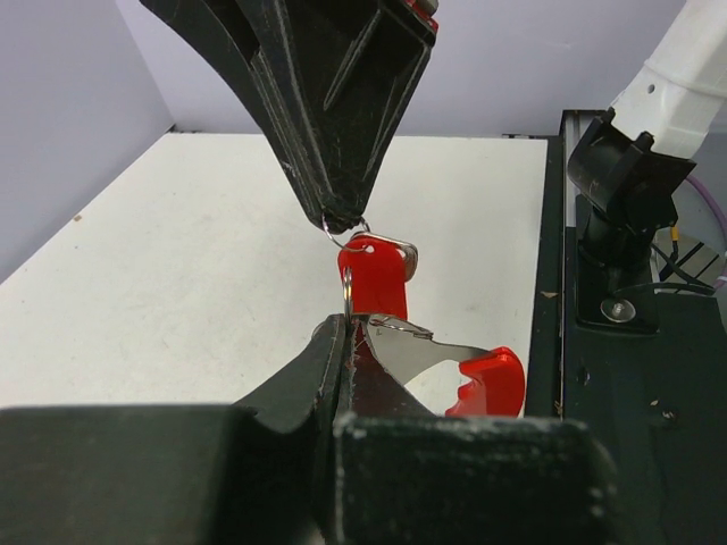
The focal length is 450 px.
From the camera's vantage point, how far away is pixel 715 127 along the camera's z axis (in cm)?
60.0

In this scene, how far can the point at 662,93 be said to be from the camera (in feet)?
1.095

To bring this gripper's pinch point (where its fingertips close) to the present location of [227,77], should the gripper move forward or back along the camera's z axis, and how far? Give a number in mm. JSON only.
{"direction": "forward", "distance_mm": 19}

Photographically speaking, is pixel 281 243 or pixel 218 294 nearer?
pixel 218 294

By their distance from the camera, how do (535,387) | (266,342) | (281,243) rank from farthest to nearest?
(281,243) → (266,342) → (535,387)

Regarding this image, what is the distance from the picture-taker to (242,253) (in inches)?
22.88

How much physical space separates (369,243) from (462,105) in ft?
2.111

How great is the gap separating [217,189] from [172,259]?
0.513 feet

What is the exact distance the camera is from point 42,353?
51.6 centimetres

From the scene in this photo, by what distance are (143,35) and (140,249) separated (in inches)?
16.96

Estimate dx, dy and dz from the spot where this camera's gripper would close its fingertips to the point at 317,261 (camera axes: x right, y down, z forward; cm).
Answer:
(-4.8, -3.7, 39.8)

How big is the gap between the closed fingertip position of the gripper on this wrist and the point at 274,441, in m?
0.108

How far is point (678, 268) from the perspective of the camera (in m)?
0.450

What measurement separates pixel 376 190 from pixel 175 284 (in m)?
0.295

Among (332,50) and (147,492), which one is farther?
(332,50)

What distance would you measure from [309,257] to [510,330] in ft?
0.831

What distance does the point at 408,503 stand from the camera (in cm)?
3.0

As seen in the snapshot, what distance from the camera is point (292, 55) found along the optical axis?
14.1 cm

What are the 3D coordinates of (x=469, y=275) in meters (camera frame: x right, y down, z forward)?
(0.119, -0.003, 0.492)

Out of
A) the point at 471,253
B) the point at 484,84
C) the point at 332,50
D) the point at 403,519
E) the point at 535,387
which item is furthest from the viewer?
the point at 484,84

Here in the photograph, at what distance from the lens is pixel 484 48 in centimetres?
64.2

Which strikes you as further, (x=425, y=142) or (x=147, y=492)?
(x=425, y=142)

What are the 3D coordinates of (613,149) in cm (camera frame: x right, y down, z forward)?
(21.1, -10.7, 37.0)

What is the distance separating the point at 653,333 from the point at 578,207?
0.614 feet

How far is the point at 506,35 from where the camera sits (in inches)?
24.56

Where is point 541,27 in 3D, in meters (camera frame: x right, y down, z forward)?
(0.246, -0.341, 0.604)

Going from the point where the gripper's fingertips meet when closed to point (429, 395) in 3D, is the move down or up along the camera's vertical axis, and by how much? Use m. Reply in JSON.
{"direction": "down", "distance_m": 0.089}
